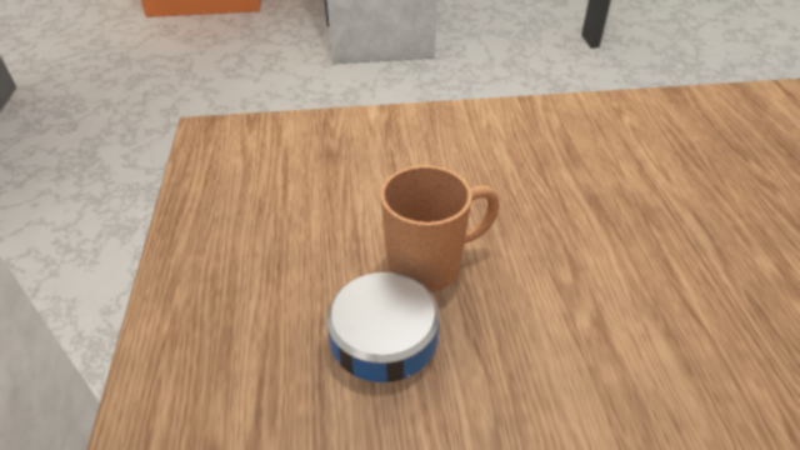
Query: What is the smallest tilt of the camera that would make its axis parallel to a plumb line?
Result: 46 deg.
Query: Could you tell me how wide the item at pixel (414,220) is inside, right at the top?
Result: 66 mm.
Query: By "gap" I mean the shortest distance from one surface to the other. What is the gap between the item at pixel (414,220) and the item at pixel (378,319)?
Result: 9 mm.
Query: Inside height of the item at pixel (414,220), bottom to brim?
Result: 81 mm.
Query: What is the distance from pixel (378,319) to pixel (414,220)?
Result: 119 mm.
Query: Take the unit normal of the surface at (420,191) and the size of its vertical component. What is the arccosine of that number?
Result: 88 deg.
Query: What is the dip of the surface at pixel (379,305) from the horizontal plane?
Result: 0 deg.
